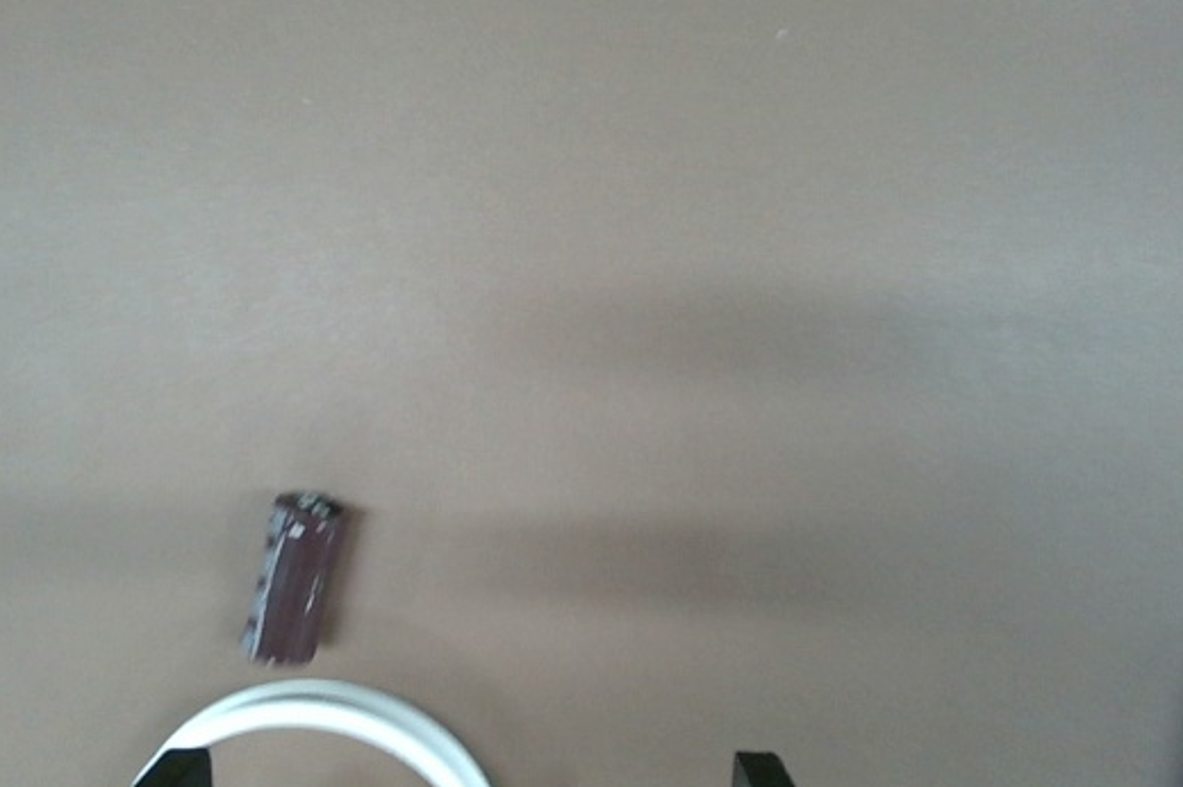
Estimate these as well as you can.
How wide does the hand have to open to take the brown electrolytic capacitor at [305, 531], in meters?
0.025 m.

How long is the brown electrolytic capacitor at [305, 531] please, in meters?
0.067 m.

